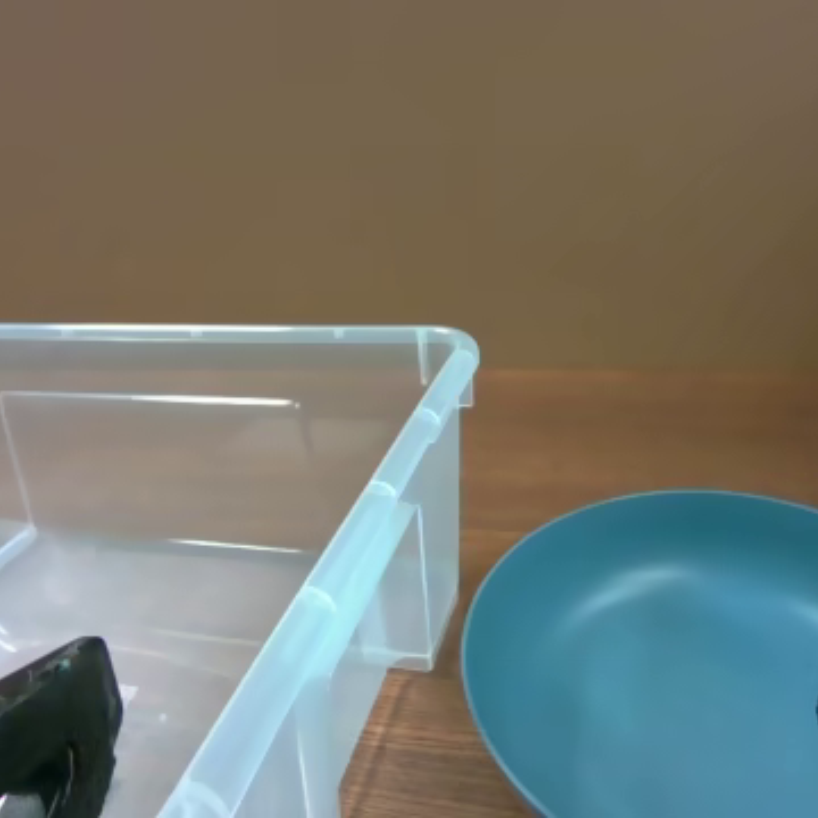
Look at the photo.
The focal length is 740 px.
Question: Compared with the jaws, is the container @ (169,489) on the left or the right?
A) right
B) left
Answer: B

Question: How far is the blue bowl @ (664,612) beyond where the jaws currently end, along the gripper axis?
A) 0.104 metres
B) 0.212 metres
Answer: B

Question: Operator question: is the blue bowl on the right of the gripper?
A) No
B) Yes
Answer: B

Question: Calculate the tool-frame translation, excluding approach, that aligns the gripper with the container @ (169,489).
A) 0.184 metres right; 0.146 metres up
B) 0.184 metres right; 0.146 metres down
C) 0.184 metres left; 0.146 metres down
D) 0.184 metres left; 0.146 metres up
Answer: C

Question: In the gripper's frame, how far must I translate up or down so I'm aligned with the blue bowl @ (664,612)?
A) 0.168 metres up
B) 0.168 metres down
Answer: B

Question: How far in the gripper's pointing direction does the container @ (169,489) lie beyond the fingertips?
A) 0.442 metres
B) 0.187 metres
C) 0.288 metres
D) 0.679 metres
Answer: C

